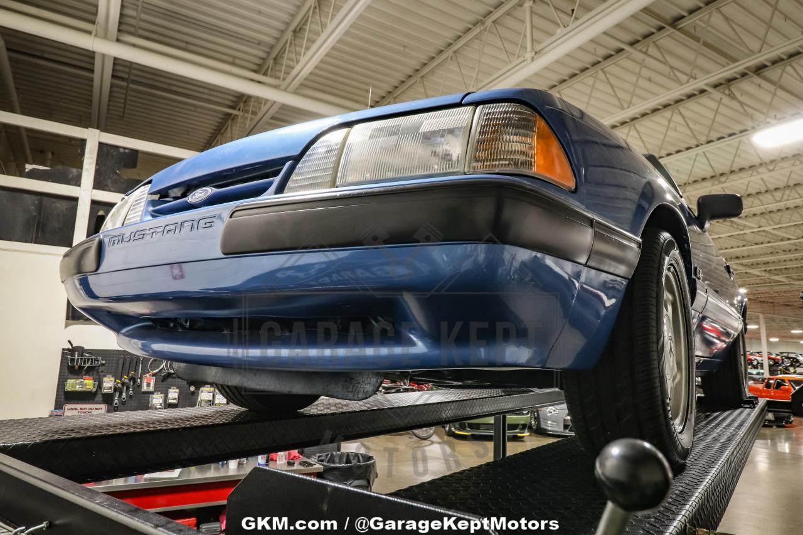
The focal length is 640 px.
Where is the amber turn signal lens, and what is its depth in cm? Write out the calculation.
Pixel: (519, 145)
Endpoints: (476, 122), (573, 174)
Size in pixels = √((573 − 476)² + (174 − 122)²) = 110 px
Physical size ≈ 27.9 cm
Distance = focal length × physical size ÷ size in pixels = 640 × 27.9 ÷ 110 = 162.3 cm
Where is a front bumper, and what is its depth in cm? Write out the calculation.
Pixel: (366, 273)
Endpoints: (65, 281), (631, 269)
Size in pixels = √((631 − 65)² + (281 − 269)²) = 566 px
Physical size ≈ 143.1 cm
Distance = focal length × physical size ÷ size in pixels = 640 × 143.1 ÷ 566 = 161.8 cm
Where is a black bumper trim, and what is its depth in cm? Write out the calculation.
Pixel: (433, 224)
Endpoints: (231, 217), (638, 243)
Size in pixels = √((638 − 231)² + (243 − 217)²) = 408 px
Physical size ≈ 98.4 cm
Distance = focal length × physical size ÷ size in pixels = 640 × 98.4 ÷ 408 = 154.4 cm
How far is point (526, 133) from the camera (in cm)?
163.5
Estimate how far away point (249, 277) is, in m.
1.703
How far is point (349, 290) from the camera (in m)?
1.594
